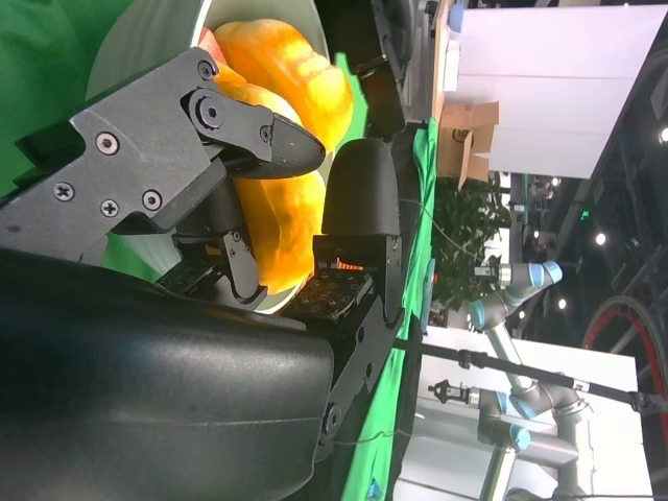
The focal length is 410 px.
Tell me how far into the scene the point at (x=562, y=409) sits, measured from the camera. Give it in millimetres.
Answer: about 1565 mm
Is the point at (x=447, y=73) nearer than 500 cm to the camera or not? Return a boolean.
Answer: true
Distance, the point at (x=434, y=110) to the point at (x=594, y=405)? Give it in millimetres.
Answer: about 1555 mm
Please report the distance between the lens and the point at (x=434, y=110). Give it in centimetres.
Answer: about 203.0 cm
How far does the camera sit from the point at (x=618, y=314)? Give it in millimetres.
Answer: about 4922 mm
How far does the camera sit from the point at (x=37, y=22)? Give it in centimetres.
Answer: about 18.4 cm
